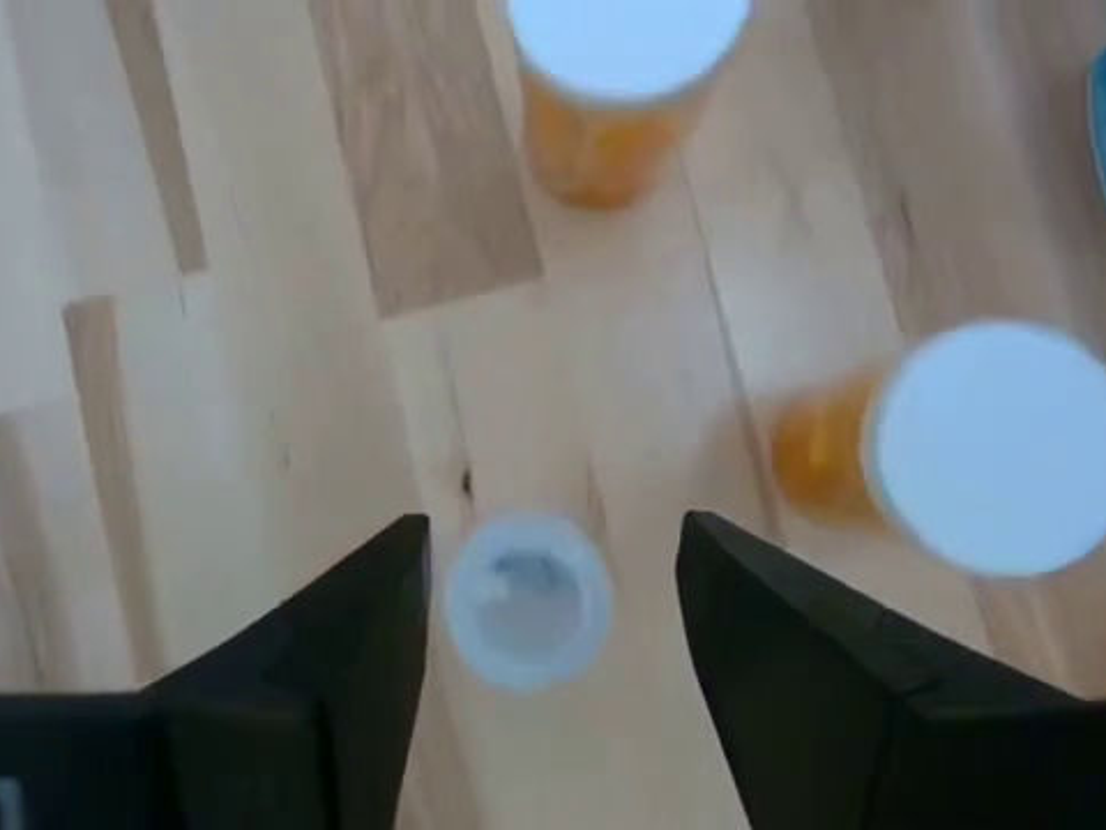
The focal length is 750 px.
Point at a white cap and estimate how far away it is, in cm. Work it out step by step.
Pixel: (1001, 436)
Edges: (911, 356), (1098, 543)
Size in the image = √((1098 - 911)² + (543 - 356)²) = 264 px
Actual size ≈ 4.4 cm
Depth = focal length × actual size / size in the image = 750 × 4.4 / 264 = 12.5 cm
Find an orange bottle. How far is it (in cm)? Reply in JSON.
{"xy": [623, 56], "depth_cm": 13.6}
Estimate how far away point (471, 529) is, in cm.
20.1
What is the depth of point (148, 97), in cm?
21.5
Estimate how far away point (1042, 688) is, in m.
0.061
